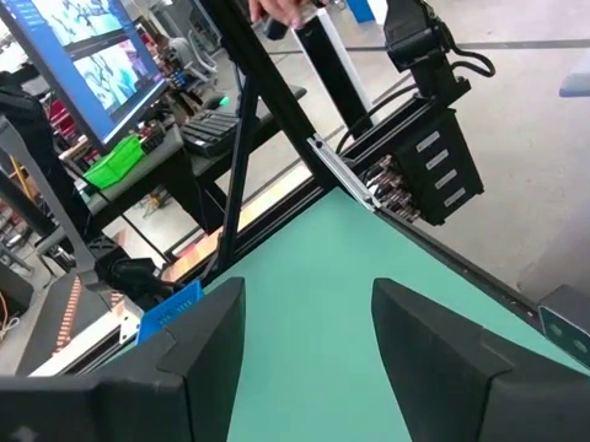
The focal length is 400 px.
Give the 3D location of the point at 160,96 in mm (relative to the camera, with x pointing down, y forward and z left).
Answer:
(-409, 1284, 442)

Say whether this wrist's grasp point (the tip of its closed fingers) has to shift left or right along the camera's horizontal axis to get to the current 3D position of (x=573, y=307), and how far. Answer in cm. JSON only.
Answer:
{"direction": "right", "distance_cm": 18.4}

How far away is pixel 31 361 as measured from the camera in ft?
9.124

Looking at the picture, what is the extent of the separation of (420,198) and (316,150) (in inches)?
9.36

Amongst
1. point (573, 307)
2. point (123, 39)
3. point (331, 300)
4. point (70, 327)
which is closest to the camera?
point (573, 307)

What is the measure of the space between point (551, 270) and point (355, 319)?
1.228ft

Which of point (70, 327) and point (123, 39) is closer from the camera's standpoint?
point (123, 39)

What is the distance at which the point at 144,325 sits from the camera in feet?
1.868

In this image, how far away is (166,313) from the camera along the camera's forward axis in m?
0.586

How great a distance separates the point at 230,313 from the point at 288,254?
1.703 feet

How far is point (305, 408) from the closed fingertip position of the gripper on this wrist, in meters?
0.325

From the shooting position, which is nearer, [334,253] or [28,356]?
[334,253]

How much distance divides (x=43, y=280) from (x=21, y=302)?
30.5cm

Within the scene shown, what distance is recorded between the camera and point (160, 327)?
58.6cm

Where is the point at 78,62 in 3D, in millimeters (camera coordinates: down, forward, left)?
(-346, 839, 472)

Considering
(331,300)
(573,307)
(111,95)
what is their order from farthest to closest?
(111,95), (331,300), (573,307)

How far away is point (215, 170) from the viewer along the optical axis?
996 millimetres

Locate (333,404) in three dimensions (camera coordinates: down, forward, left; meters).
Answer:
(0.174, 0.377, -0.036)

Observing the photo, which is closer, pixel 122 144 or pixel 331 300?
pixel 331 300

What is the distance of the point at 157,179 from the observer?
0.977 m

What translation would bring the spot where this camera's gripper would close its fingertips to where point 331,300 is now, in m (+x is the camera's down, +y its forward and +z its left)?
(0.075, 0.372, -0.039)

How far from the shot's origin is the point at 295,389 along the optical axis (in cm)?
41.2

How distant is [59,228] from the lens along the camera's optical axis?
96.7 cm

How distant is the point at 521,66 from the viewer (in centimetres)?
243.0

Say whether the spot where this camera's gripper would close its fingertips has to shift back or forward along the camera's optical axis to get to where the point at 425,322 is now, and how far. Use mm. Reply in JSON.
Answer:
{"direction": "back", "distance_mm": 31}

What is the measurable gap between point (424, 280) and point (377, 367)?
0.106m

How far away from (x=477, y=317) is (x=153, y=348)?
0.359 meters
